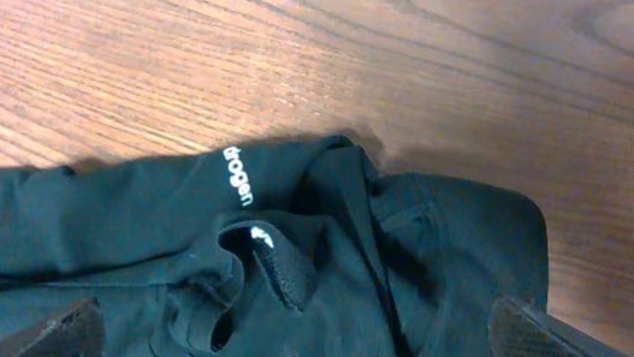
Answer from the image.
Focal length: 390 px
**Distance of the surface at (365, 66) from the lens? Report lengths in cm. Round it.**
The surface at (365, 66) sits 29 cm from the camera.

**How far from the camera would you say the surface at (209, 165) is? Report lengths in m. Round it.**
The camera sees the surface at (209, 165) at a depth of 0.26 m.

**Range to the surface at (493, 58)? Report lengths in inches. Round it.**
From the lens, the surface at (493, 58) is about 12 in away.

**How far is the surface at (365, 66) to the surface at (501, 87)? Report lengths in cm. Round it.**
The surface at (365, 66) and the surface at (501, 87) are 10 cm apart.

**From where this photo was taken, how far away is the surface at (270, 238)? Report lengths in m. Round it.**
From the lens, the surface at (270, 238) is about 0.21 m away.

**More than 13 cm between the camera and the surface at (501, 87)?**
Yes

